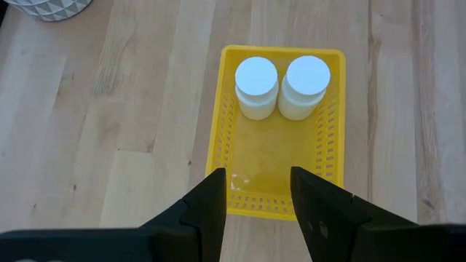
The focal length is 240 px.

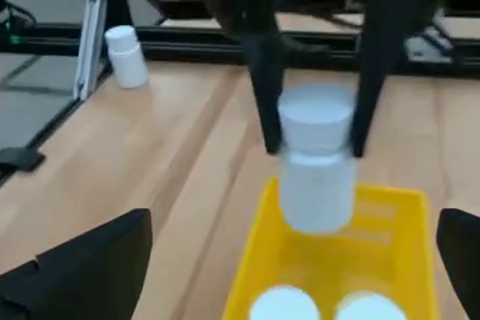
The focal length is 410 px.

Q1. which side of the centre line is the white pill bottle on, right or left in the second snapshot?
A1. right

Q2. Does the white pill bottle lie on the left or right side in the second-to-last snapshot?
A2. right

